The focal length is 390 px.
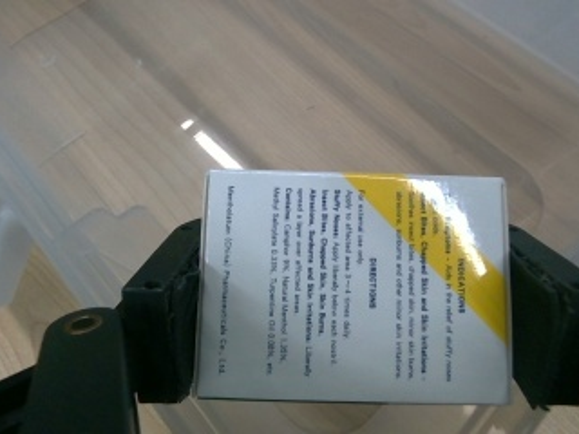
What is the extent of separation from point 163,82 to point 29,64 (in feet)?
0.291

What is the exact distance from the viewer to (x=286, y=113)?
226 millimetres

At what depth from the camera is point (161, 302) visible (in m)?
0.065

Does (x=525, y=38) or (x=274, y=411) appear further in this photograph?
(x=525, y=38)

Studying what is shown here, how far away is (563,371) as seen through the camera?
0.213 ft

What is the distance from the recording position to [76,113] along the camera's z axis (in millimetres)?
235

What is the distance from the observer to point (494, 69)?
0.231m

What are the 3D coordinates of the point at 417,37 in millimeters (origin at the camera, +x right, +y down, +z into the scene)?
(81, -114, 244)

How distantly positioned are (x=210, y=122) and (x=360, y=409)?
0.167 metres

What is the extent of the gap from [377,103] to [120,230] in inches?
6.12

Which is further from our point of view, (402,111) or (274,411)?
(402,111)

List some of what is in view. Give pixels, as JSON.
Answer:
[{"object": "small white carton", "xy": [351, 286]}]

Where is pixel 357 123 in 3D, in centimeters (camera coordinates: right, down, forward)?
(3.8, -5.2, 22.0)

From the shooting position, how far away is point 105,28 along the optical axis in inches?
10.28

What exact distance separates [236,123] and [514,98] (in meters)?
0.162

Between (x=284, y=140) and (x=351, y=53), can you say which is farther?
(x=351, y=53)

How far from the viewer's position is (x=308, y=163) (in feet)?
0.695

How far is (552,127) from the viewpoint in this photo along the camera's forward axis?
213 mm
